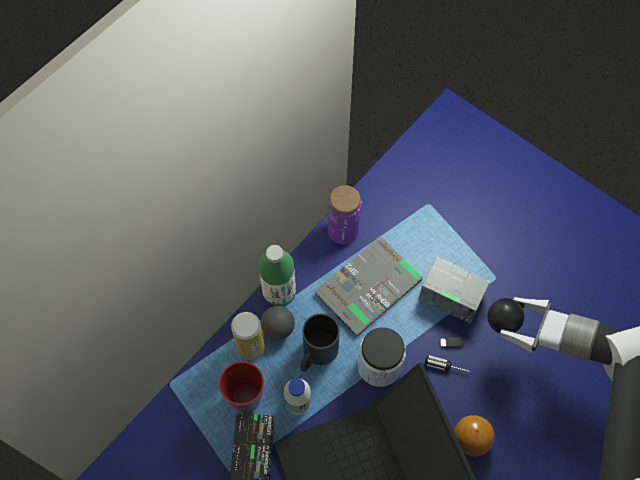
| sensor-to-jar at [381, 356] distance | 156cm |
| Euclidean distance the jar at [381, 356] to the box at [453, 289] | 21cm |
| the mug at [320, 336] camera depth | 169cm |
